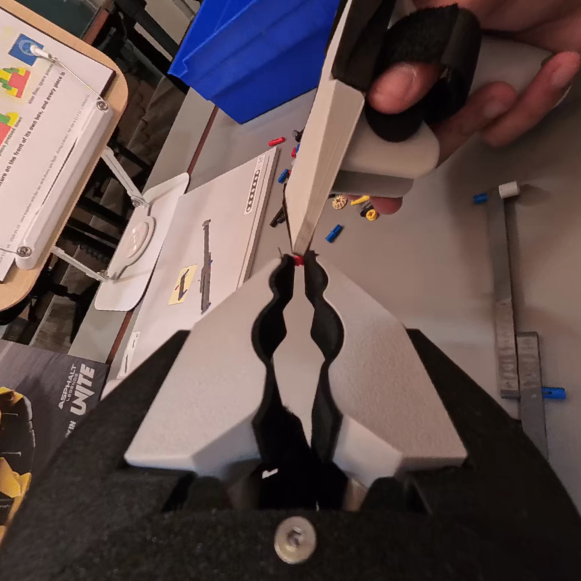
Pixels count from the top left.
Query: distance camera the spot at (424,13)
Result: 12.5cm
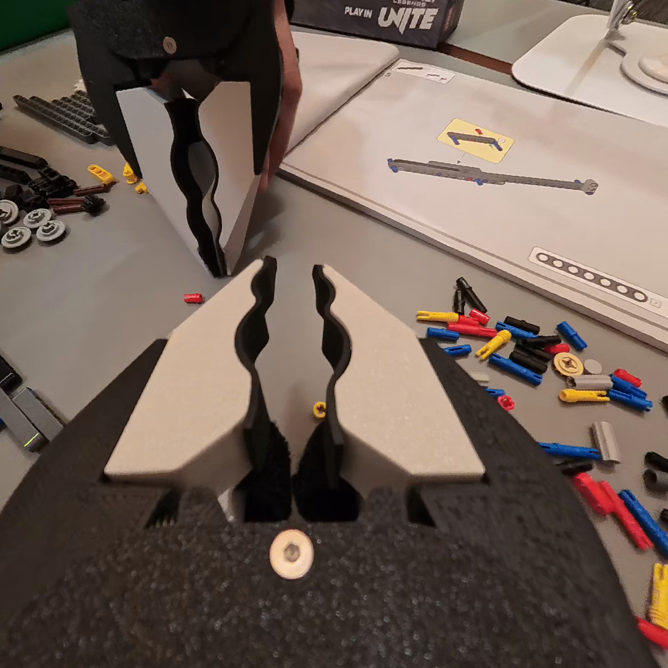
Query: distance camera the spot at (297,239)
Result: 23.1cm
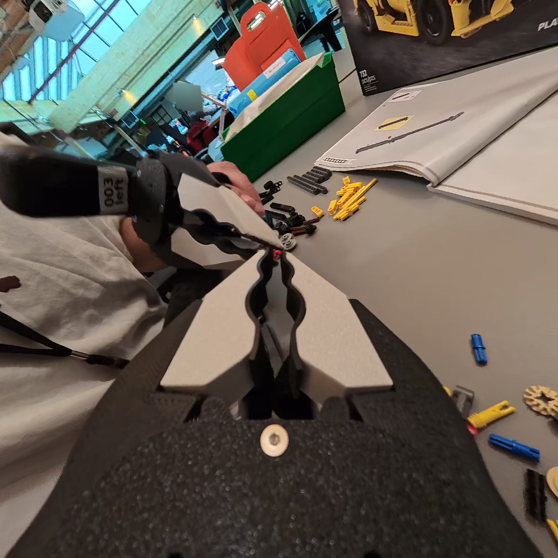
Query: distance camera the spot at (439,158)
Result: 22.0cm
